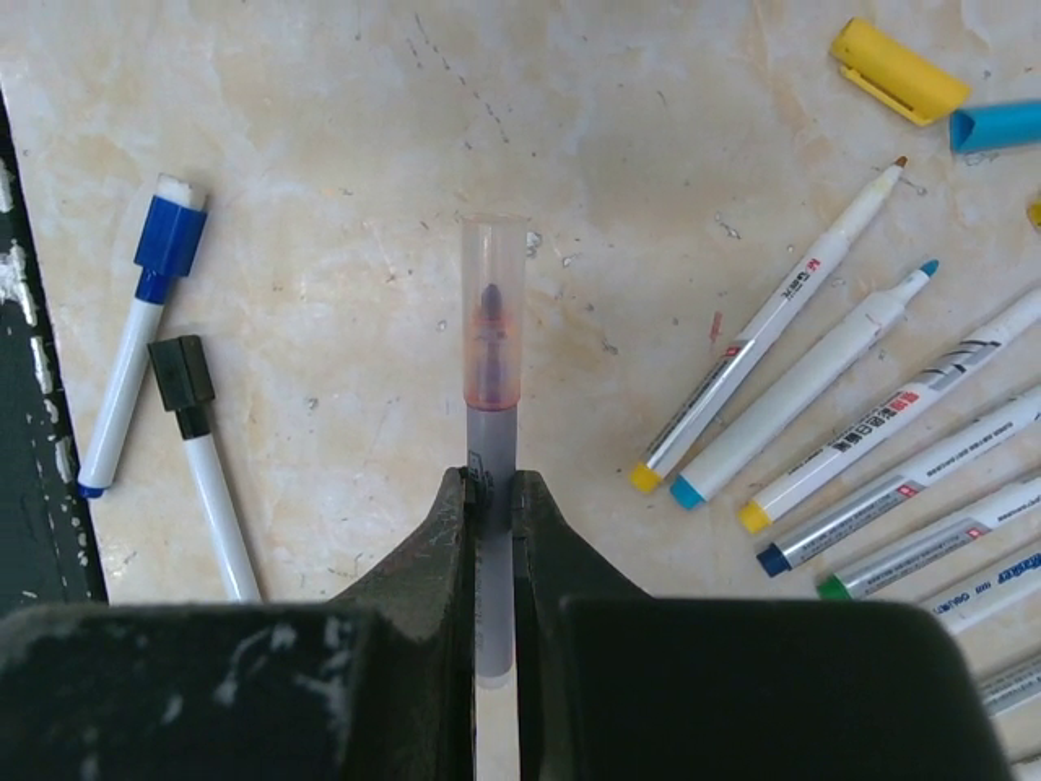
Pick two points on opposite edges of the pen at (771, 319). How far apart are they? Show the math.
Actual size ≈ 13.2 cm
Edges: (636, 487), (902, 158)
Size in pixels = sqrt((902 - 636)^2 + (487 - 158)^2) = 423 px
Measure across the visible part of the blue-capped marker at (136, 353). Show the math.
Actual size ≈ 11.0 cm
Edges: (96, 496), (186, 182)
Size in pixels = sqrt((186 - 96)^2 + (496 - 182)^2) = 327 px
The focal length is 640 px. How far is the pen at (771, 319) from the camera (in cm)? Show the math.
Depth = focal length * actual size / size in pixels = 640 * 13.2 / 423 = 20.0 cm
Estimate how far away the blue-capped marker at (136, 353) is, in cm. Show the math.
Depth = focal length * actual size / size in pixels = 640 * 11.0 / 327 = 21.5 cm
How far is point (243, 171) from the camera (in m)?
0.207
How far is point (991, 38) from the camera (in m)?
0.196
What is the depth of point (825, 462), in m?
0.205
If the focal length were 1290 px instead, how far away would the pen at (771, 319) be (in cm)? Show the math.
Depth = focal length * actual size / size in pixels = 1290 * 13.2 / 423 = 40.3 cm
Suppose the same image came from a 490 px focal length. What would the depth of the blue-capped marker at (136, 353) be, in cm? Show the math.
Depth = focal length * actual size / size in pixels = 490 * 11.0 / 327 = 16.5 cm
